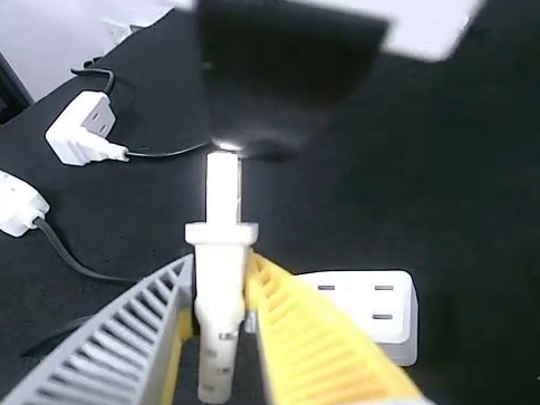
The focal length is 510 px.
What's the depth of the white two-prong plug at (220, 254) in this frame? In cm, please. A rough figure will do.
~12 centimetres.
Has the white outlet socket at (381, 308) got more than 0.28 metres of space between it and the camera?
No.
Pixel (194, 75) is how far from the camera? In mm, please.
~374 millimetres.
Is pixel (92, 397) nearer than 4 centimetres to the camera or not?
No.
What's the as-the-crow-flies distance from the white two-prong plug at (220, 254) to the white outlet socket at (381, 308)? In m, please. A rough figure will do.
~0.09 metres.
